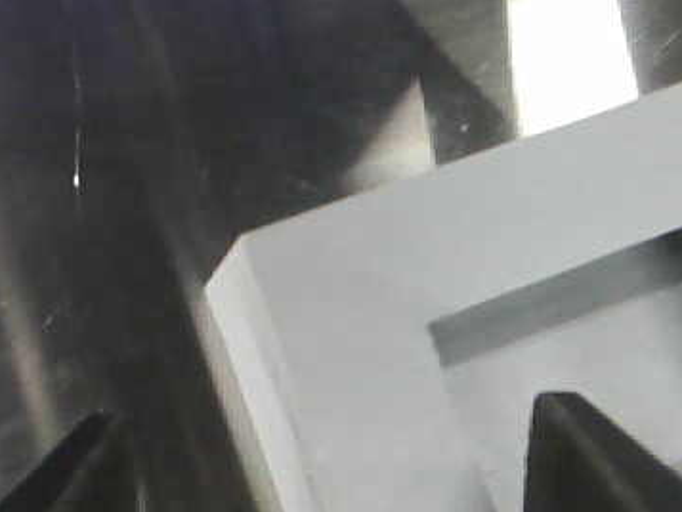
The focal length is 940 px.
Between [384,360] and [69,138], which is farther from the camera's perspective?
[69,138]

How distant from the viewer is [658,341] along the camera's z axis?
6.16 inches

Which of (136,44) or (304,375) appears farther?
(136,44)

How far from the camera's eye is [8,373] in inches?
7.79

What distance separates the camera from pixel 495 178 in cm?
14.2

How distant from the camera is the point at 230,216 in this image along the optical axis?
0.687ft

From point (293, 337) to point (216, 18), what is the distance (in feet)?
0.35

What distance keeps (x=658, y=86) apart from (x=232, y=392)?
0.13 m

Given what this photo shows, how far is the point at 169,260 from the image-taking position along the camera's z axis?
206 mm

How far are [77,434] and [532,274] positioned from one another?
0.07 m

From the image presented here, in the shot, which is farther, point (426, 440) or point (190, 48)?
point (190, 48)

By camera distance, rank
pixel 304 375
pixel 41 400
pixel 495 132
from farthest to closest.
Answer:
pixel 495 132
pixel 41 400
pixel 304 375

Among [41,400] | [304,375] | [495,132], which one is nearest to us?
[304,375]

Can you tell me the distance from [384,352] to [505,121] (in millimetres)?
106

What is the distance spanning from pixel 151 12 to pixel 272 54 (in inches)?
1.13

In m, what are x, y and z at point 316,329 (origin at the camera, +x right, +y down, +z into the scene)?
(-0.004, 0.011, 0.135)

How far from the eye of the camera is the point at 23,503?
98 millimetres

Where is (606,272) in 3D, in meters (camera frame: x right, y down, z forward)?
(0.043, 0.003, 0.155)

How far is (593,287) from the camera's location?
0.508 feet

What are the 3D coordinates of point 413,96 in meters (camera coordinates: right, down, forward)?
(0.017, -0.038, 0.222)

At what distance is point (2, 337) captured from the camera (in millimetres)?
198

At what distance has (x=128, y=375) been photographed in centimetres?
20.2

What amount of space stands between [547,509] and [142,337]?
4.41 inches
